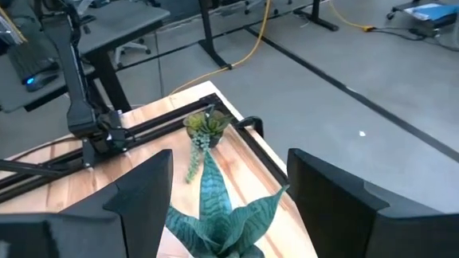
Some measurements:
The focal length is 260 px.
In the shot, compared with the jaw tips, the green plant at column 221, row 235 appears lower.
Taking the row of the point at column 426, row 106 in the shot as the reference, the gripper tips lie below it.
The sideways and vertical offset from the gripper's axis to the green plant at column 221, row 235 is 7 millimeters to the right and 254 millimeters down.
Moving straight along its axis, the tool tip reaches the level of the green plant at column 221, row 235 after 208 millimeters.
